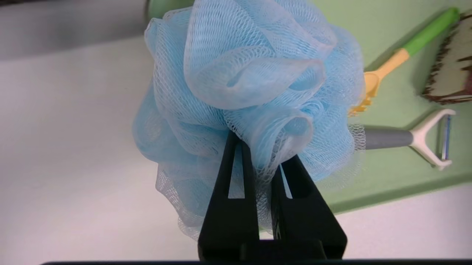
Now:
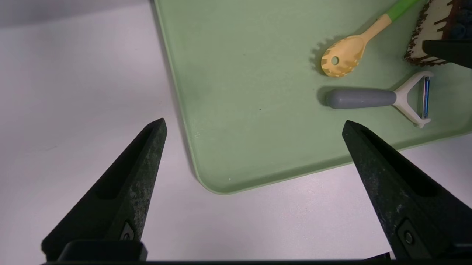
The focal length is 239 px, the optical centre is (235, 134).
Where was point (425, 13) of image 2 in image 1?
[447, 47]
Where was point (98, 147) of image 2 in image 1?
[90, 187]
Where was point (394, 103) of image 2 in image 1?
[411, 144]
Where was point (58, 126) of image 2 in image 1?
[48, 164]
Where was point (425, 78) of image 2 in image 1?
[446, 117]
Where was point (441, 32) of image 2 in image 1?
[465, 72]
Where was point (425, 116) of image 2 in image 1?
[446, 158]
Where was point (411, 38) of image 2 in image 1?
[430, 73]
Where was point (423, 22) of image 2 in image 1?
[445, 57]
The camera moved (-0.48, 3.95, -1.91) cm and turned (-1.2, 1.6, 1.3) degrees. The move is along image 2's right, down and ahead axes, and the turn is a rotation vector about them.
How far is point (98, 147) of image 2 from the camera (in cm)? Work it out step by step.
Same point in image 1: (90, 187)
Lens distortion: small
Corrected for the turn = (90, 187) rotated by (1.2, -1.6, -1.3) degrees = (83, 186)
Disparity in y = 186 - 147 = 39 px
Pixels from centre = 186 - 134 = 52 px
Depth = (focal length · move down - pixels from centre · move ahead) / disparity = (239 · 3.95 - 52 · (-1.91)) / 39 = (944.05 - (-99.32)) / 39 = 1043.37 / 39 = 26.8 cm
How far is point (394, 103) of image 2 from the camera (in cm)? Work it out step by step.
Same point in image 1: (411, 144)
Lens distortion: small
Corrected for the turn = (411, 144) rotated by (1.2, -1.6, -1.3) degrees = (401, 135)
Disparity in y = 135 - 103 = 32 px
Pixels from centre = 135 - 134 = 1 px
Depth = (focal length · move down - pixels from centre · move ahead) / disparity = (239 · 3.95 - 1 · (-1.91)) / 32 = (944.05 - (-1.91)) / 32 = 945.96 / 32 = 29.6 cm
